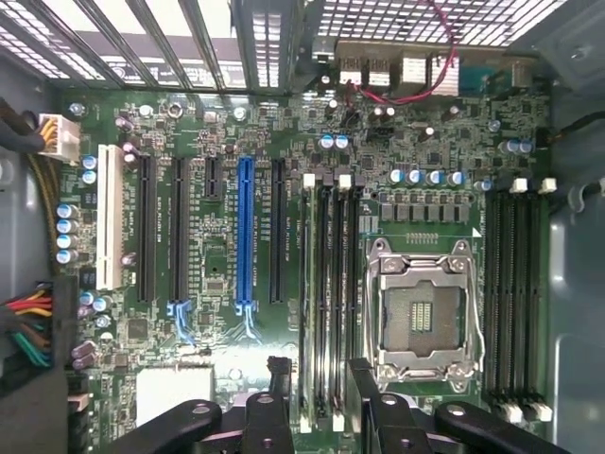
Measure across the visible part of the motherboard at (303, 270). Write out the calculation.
True size ≈ 31.7 cm
Opposite edges: (61, 271), (544, 270)
Apparent size = √((544 - 61)² + (271 - 270)²) = 483 px
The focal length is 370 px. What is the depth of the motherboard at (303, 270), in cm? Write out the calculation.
Depth = focal length × true size / apparent size = 370 × 31.7 / 483 = 24.3 cm
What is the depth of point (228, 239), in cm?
23.9
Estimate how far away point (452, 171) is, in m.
0.251
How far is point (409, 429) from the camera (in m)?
0.085
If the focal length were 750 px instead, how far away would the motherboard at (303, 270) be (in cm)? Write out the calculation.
Depth = focal length × true size / apparent size = 750 × 31.7 / 483 = 49.2 cm
